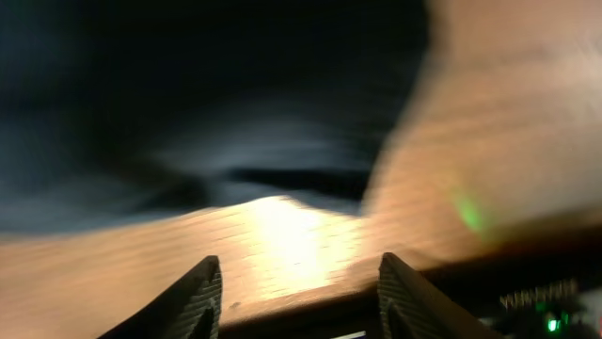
### Is point (123,108) more than 60 mm from where the picture was taken? Yes or no?
yes

### How far is point (533,100) from where the picture was taken in millimeters? Use a full sentence.
The distance between the camera and point (533,100) comes out to 113 mm.

### Guess how far point (167,45) is from the lens. (Unit: millimeters) Use a full sentence.
Relative to the camera, point (167,45) sits at a depth of 81 mm.

